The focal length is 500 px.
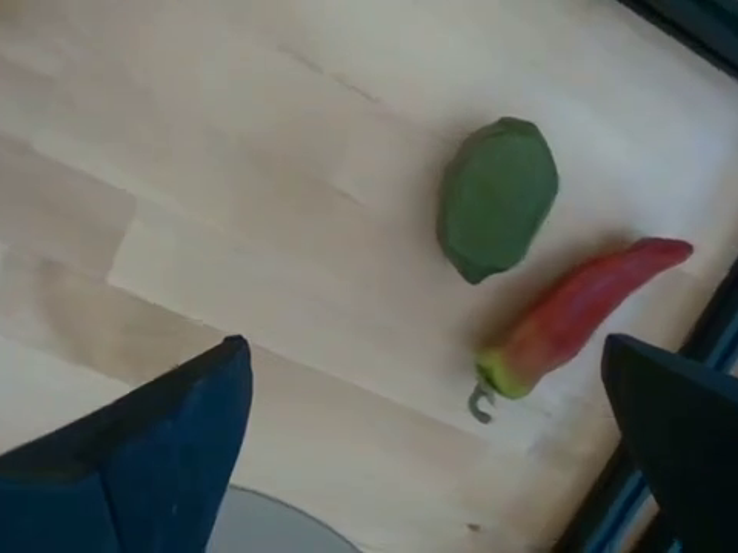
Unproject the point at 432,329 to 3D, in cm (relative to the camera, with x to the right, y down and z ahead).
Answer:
(3.6, 3.0, 27.9)

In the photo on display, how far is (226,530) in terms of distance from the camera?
292 mm

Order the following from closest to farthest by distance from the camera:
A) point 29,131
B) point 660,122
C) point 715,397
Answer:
point 715,397 → point 29,131 → point 660,122

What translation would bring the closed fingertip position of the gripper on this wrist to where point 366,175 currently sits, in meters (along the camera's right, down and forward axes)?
(-0.012, -0.070, 0.144)

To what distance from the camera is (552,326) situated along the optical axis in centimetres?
26.7

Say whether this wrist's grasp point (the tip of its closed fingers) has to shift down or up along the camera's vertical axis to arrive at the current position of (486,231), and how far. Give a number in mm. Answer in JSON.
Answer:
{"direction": "up", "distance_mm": 41}

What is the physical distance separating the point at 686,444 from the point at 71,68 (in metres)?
0.266

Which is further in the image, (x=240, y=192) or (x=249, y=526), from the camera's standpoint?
(x=249, y=526)

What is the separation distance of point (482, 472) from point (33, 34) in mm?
332

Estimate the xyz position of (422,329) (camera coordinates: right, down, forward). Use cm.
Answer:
(3.0, 3.0, 27.9)

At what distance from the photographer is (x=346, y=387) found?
0.281 meters

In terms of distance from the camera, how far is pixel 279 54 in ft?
0.764

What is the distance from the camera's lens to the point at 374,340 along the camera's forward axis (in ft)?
0.907

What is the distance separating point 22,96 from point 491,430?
30.4 cm

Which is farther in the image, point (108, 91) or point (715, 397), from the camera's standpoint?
point (108, 91)

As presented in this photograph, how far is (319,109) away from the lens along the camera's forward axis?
0.793 feet

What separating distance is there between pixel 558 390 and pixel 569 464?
0.180 feet

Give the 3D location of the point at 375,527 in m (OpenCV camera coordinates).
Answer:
(0.004, 0.157, 0.307)

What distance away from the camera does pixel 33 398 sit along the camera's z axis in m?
0.258

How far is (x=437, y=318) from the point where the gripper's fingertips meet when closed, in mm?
171

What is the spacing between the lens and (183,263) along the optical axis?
0.251m

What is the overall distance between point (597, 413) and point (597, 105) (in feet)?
0.613

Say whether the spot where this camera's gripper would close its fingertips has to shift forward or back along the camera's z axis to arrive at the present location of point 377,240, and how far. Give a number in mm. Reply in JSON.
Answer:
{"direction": "forward", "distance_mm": 153}

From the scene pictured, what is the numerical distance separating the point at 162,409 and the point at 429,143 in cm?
21.3

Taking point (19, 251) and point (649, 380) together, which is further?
point (19, 251)

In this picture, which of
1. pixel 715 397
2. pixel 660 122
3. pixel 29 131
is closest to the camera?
pixel 715 397

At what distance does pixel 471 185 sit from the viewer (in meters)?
0.241
